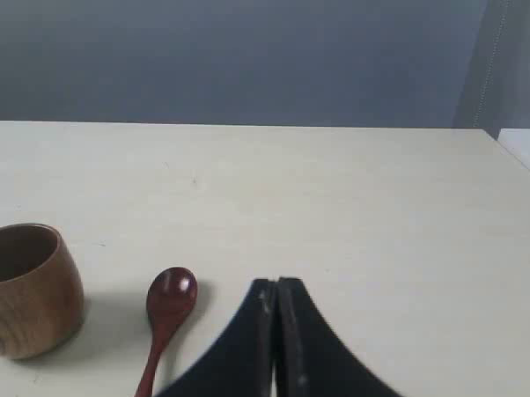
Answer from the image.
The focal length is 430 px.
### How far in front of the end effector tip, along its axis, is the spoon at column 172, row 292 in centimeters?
Depth-wise, along the approach, the spoon at column 172, row 292 lies in front of the fingers by 20.6 cm.

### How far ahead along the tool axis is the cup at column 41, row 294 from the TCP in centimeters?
Ignoring sideways offset, the cup at column 41, row 294 is ahead of the fingertips along the tool axis by 14.6 cm.

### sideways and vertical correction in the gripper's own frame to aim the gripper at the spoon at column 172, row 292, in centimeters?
In the gripper frame, pointing the fingers straight at the spoon at column 172, row 292 calls for a shift of 8.5 cm to the left and 12.9 cm down.

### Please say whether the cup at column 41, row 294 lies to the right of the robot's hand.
no

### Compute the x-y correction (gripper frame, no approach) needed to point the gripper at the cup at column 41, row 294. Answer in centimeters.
To center the cup at column 41, row 294 on the tool axis, the gripper moves 15.4 cm to the left and 9.0 cm down.

